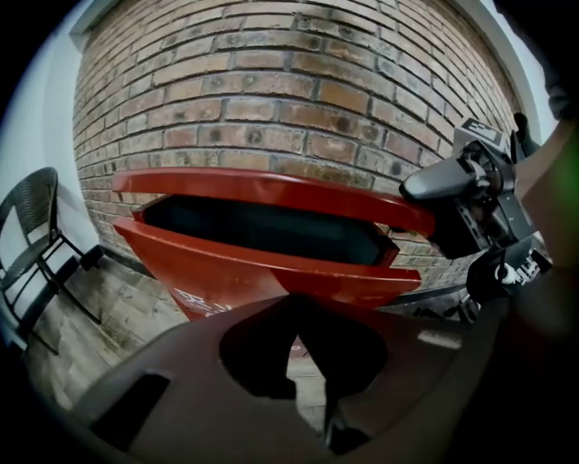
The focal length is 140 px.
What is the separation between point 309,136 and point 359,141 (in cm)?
11.2

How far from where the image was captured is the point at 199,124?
22.9 cm

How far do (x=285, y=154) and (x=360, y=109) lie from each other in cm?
19.5

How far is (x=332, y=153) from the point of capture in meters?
0.271

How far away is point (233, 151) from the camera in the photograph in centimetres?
26.8

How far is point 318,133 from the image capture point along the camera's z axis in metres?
0.250

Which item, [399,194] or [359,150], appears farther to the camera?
[399,194]

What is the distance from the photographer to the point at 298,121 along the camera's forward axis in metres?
0.239

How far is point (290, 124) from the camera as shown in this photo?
24.2 cm

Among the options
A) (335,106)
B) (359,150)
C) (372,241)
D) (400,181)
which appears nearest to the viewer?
(372,241)

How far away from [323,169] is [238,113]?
0.729ft

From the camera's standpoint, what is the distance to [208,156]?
269 millimetres

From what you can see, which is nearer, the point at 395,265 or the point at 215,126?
the point at 215,126

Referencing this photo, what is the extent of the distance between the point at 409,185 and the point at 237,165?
315 mm

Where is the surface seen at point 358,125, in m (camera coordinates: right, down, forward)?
(0.144, -0.226, 0.236)

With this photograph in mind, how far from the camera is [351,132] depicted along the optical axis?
0.246m

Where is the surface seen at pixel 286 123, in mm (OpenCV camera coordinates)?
(-12, -220, 241)
